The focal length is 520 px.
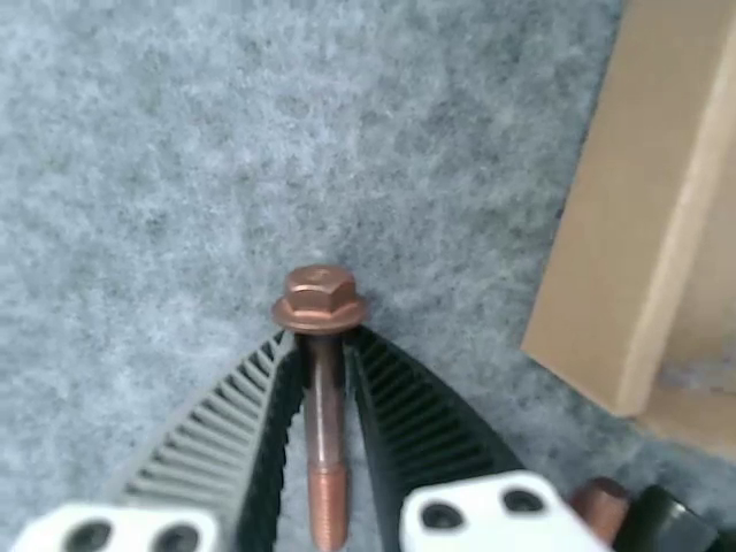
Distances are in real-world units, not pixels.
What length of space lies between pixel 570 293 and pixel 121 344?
0.102m

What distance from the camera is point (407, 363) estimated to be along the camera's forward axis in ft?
0.345

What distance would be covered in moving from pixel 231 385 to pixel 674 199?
87 mm

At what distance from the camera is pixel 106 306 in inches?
4.66

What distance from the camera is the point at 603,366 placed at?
0.098 m

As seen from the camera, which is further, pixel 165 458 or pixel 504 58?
pixel 504 58

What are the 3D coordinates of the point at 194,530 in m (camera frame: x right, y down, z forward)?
(-0.023, 0.033, 0.069)

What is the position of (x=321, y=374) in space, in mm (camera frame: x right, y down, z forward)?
(-10, 21, 116)

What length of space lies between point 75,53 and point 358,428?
10.5 cm

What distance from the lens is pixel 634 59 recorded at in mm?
108

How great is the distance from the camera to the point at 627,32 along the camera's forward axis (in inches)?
4.44

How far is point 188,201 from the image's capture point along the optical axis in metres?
0.116

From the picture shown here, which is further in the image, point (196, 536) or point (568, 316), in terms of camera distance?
point (568, 316)

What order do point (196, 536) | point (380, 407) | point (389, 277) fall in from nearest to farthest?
point (196, 536) → point (380, 407) → point (389, 277)

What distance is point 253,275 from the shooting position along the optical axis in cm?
11.9

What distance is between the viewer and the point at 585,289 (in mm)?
108

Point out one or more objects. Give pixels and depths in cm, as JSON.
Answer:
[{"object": "copper bolt", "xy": [321, 381], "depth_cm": 11.6}]

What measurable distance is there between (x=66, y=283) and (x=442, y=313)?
86 mm
